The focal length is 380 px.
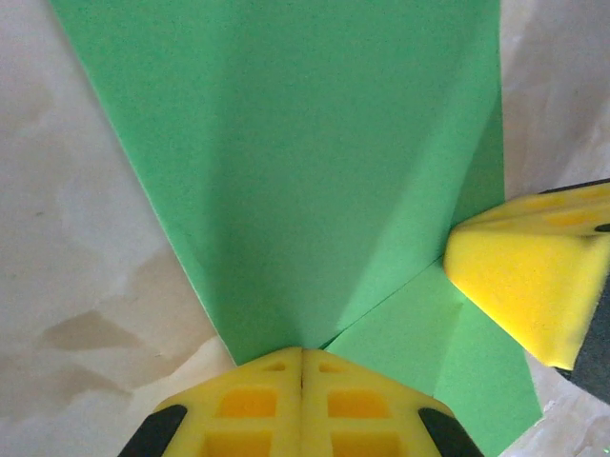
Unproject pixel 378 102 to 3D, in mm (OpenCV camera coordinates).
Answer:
(18, -29, 85)

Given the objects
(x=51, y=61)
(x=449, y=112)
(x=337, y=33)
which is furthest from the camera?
(x=449, y=112)

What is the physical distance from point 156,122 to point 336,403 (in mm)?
61

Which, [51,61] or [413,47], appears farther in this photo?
[413,47]

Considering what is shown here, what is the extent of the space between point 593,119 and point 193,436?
165 millimetres

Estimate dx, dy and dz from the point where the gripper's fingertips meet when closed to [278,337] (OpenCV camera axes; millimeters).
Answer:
(-6, -9, -5)

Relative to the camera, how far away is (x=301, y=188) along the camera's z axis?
8.0 centimetres

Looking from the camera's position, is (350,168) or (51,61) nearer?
(51,61)

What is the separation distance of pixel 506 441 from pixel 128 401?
17.2 centimetres

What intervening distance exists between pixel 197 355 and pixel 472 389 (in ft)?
0.368

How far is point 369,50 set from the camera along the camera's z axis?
79 mm

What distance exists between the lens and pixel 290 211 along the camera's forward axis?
0.080 metres

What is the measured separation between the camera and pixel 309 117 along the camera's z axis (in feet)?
0.251

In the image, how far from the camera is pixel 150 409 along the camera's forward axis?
77 mm

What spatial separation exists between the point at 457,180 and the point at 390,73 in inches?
1.54

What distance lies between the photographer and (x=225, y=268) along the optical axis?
0.076m

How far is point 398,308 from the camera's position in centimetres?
10.8

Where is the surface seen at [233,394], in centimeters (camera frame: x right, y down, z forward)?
(-1.2, 3.1, 7.1)

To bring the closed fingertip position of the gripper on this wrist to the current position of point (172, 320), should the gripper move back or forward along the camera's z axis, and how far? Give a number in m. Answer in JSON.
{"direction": "back", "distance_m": 0.020}

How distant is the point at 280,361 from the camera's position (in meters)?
0.082

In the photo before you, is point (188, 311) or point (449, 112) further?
point (449, 112)

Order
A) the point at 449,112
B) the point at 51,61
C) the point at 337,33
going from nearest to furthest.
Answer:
the point at 51,61
the point at 337,33
the point at 449,112

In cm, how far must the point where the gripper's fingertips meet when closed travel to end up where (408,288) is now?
3.8

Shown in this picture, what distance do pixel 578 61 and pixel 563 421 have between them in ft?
0.653

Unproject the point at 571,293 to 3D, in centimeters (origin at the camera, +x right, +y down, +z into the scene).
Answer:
(5.8, 1.3, 7.9)

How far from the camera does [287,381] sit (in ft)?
0.239

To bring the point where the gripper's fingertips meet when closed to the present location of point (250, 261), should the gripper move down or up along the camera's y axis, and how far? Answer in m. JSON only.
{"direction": "up", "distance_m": 0.028}
